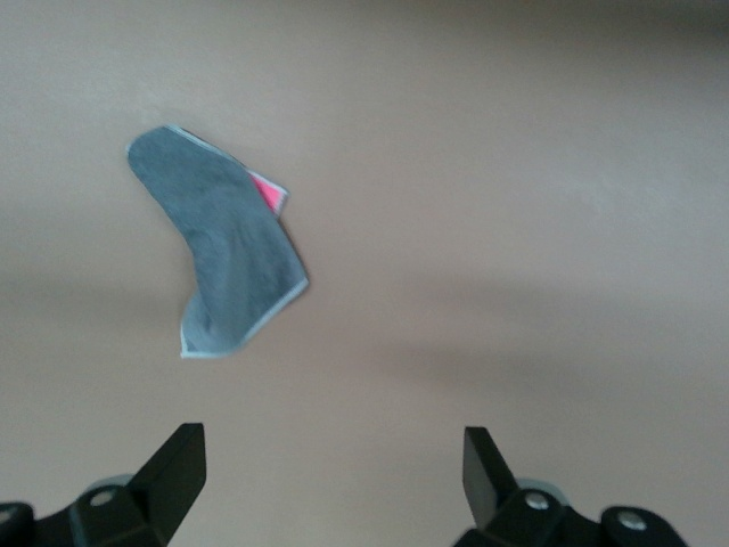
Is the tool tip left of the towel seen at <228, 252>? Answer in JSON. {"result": false}
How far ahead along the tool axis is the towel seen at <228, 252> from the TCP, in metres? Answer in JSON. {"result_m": 0.290}
